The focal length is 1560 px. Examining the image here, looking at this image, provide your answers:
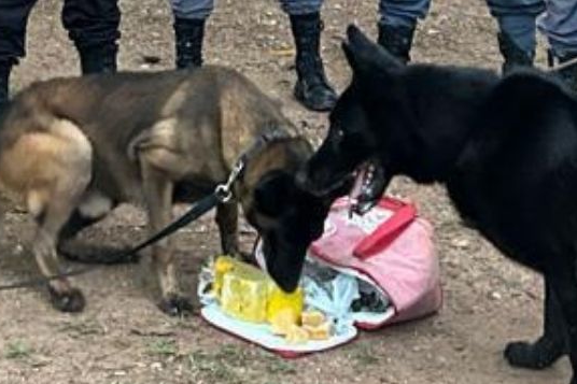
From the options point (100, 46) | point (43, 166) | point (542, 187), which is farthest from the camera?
point (100, 46)

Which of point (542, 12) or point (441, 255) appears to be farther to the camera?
point (542, 12)

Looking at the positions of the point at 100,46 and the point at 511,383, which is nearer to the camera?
the point at 511,383

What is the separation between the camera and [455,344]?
15.4 ft

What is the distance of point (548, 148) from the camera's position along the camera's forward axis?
4022 millimetres

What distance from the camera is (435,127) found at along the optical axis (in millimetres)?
4130

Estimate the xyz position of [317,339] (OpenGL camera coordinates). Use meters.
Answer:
(0.08, -0.43, -4.60)

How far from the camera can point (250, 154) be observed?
468 cm

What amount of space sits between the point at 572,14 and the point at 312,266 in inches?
77.9

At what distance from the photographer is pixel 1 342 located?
15.2ft

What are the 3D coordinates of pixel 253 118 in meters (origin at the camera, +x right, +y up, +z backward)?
(-0.11, 0.22, -4.76)

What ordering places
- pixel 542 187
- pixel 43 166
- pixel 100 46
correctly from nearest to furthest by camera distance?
pixel 542 187
pixel 43 166
pixel 100 46

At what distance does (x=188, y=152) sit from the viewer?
483cm

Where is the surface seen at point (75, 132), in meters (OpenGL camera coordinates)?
(-0.67, 0.19, -4.96)

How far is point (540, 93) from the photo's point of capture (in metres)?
4.06

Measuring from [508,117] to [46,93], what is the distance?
1677 mm

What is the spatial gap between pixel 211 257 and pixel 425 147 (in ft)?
4.43

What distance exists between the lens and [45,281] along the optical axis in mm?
5023

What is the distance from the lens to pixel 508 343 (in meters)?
4.65

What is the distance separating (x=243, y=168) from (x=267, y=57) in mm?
3113

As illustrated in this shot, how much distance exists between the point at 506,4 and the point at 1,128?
239cm

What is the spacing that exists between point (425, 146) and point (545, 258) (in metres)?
0.44

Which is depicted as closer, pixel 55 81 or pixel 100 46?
pixel 55 81
